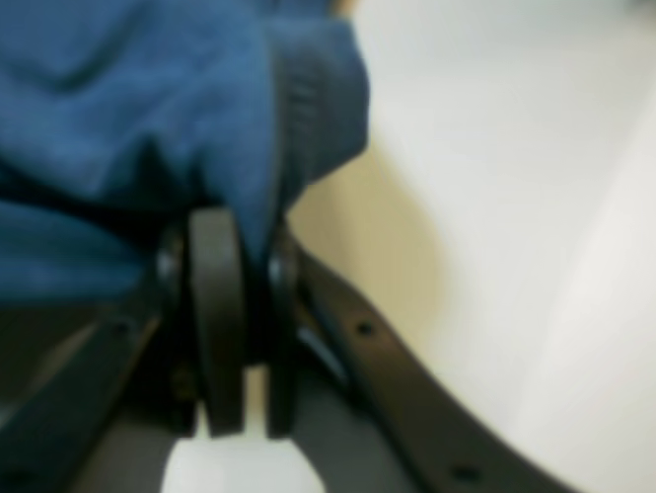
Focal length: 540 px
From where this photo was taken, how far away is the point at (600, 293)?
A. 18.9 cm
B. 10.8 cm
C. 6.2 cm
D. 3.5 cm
A.

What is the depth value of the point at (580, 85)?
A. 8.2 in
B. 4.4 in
A.

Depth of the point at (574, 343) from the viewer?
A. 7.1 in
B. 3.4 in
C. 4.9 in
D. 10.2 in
A.

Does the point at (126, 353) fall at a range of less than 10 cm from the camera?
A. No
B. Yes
B.

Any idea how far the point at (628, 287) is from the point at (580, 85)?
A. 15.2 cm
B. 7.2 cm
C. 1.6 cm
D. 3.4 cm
B.

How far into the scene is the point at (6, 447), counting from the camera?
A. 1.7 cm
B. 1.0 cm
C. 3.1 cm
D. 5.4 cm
D.

